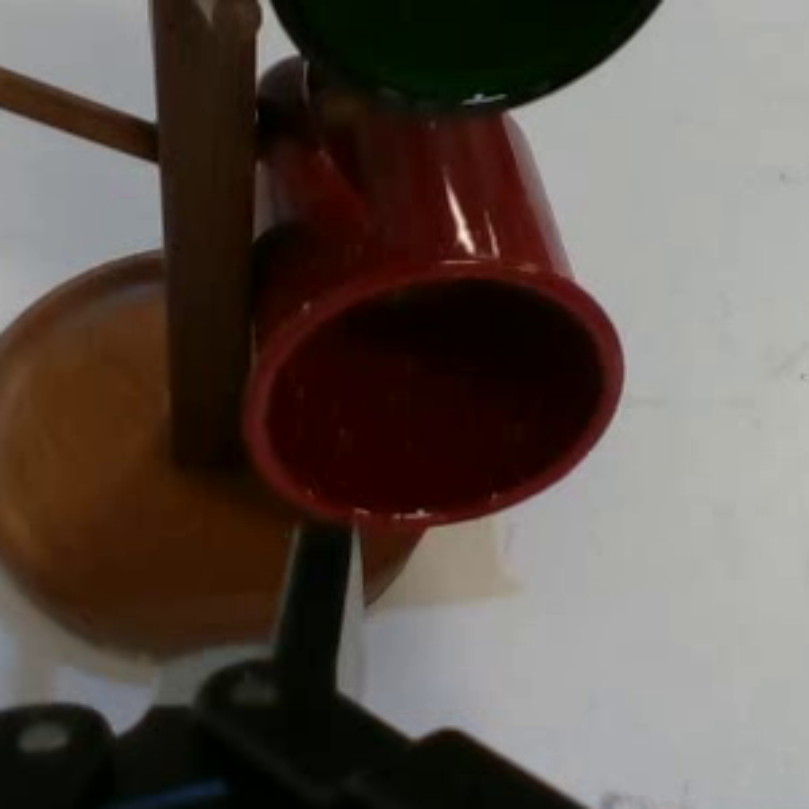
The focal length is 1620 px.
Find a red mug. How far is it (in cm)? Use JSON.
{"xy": [436, 374], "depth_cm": 48.4}
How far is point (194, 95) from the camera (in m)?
0.373
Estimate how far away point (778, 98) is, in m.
0.641
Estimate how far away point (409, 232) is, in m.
0.396
